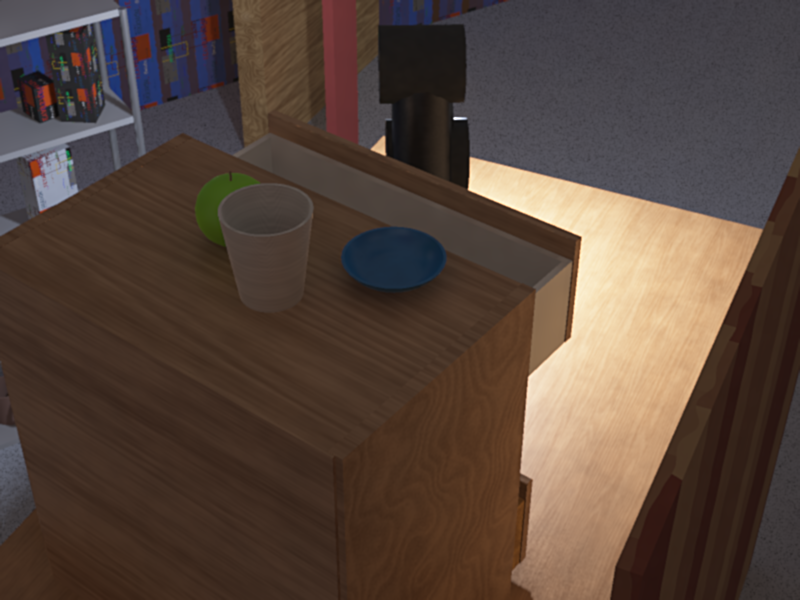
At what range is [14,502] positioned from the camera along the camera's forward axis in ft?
9.156

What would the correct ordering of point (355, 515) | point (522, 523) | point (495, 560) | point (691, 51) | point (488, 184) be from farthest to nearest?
point (691, 51) → point (488, 184) → point (522, 523) → point (495, 560) → point (355, 515)

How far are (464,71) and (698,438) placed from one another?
0.795 metres

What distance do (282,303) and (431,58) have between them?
57.3cm

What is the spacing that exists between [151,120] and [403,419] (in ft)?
10.153

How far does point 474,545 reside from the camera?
4.567 feet

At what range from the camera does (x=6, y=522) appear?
9.008ft

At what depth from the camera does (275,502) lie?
3.862 feet

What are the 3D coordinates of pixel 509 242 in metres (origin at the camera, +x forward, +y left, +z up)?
(1.410, -0.118, 0.062)

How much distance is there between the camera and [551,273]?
135.9 centimetres

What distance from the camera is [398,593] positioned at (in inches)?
50.34

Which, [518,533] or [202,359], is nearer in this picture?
[202,359]

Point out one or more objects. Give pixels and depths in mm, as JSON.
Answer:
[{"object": "bowl", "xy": [393, 259], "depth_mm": 1296}]

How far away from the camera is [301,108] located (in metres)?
3.985

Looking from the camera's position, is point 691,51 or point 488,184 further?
point 691,51

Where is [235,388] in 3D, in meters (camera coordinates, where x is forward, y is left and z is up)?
(1.150, 0.145, -0.078)

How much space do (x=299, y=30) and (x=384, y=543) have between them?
111.44 inches

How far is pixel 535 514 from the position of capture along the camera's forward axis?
169.1 centimetres
